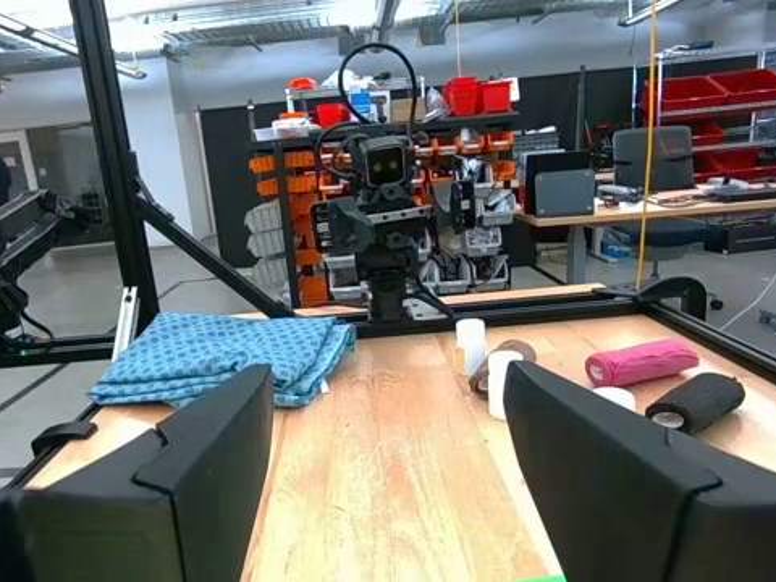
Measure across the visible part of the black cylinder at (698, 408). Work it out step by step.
Actual size: about 4.7 cm
Opposite edges: (682, 381), (709, 426)
Apparent size = sqrt((709 - 682)^2 + (426 - 381)^2) = 52 px
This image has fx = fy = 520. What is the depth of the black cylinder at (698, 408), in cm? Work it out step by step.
Distance = focal length * actual size / apparent size = 520 * 4.7 / 52 = 47.0 cm
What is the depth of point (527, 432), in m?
0.095
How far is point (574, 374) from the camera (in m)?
0.577
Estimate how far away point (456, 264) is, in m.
2.428
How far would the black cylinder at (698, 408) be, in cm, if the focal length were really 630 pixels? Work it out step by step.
Distance = focal length * actual size / apparent size = 630 * 4.7 / 52 = 56.9 cm
